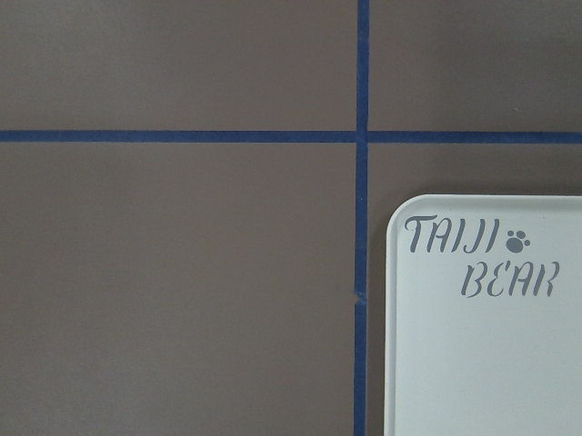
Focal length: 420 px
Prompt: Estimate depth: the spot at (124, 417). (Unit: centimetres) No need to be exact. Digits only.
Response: 37

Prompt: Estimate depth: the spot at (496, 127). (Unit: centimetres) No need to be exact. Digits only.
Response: 35

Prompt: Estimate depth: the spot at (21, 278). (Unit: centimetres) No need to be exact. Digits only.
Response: 37

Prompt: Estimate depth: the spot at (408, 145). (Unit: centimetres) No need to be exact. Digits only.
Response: 35

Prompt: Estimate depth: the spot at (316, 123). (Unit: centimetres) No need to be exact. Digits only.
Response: 36

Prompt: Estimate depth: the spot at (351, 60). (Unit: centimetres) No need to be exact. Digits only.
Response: 35

